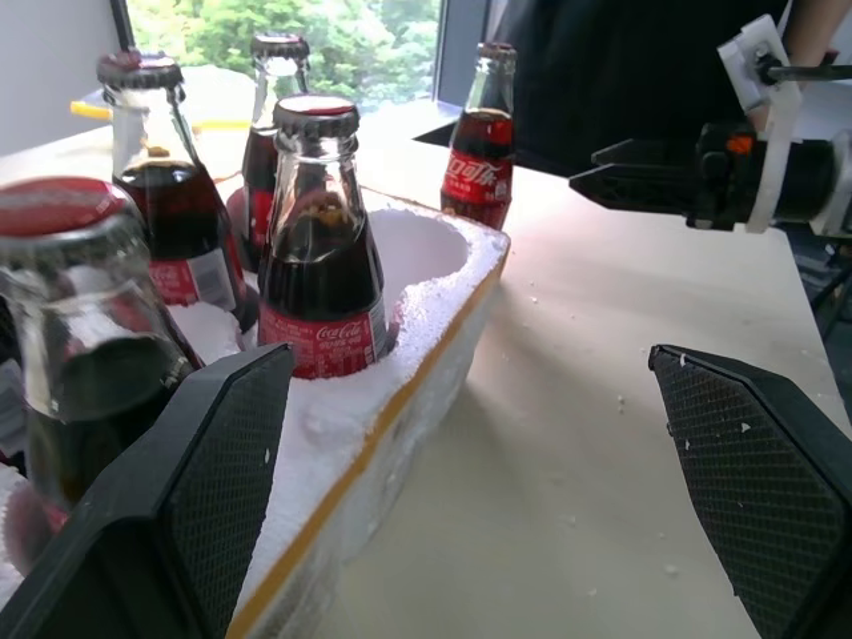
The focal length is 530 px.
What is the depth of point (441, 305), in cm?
21.6
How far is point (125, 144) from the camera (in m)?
0.201
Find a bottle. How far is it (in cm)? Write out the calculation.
Position in the image: (477, 180)
Endpoints: (455, 128), (513, 139)
Span in pixels = sqrt((513 - 455)**2 + (139 - 128)**2) = 59 px
Actual span ~ 4.2 cm
Depth = focal length * actual span / span in pixels = 530 * 4.2 / 59 = 37.7 cm
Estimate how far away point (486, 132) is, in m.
0.366
